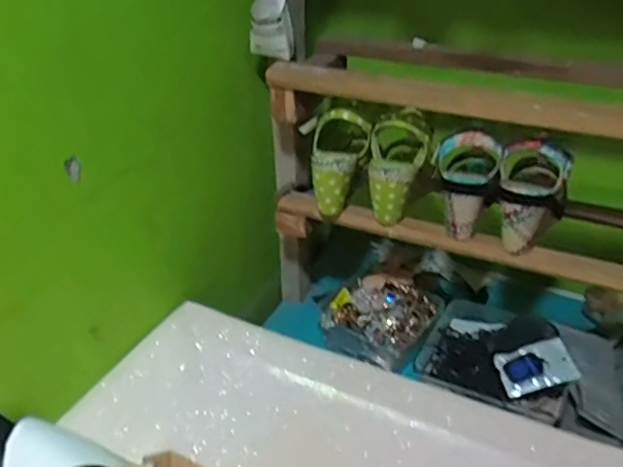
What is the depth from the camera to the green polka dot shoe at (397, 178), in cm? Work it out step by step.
Opposite edges: (405, 121), (379, 223)
True span parallel to the image plane ≈ 14.2 cm
Apparent span = √((405 − 379)² + (223 − 121)²) = 105 px
Focal length ≈ 600 px
Distance from the camera = focal length × true span ÷ apparent span = 600 × 14.2 ÷ 105 = 81.1 cm
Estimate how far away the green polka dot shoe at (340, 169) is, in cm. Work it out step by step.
Opposite edges: (349, 108), (322, 217)
True span parallel to the image plane ≈ 15.4 cm
Apparent span = √((349 − 322)² + (217 − 108)²) = 112 px
Distance from the camera = focal length × true span ÷ apparent span = 600 × 15.4 ÷ 112 = 82.5 cm
